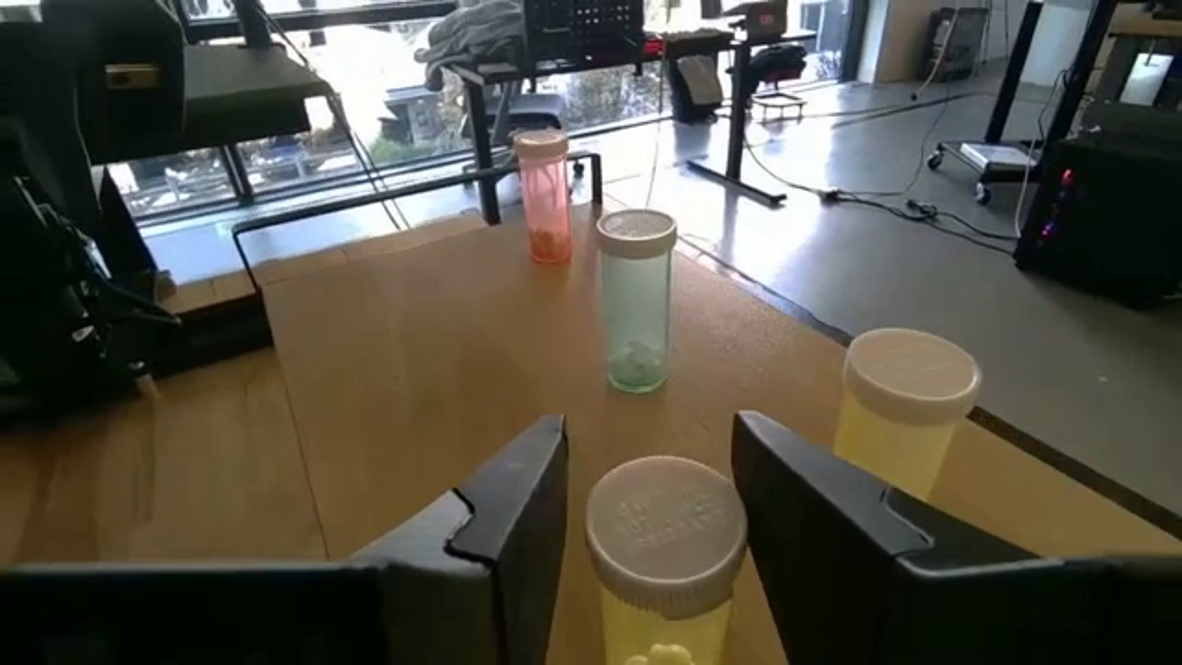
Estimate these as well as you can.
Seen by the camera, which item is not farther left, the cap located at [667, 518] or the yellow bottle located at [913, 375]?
The yellow bottle
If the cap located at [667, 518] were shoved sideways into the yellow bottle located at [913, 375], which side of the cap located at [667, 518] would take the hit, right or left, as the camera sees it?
Right
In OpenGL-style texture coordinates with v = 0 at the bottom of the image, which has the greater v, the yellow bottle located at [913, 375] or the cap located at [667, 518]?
The yellow bottle
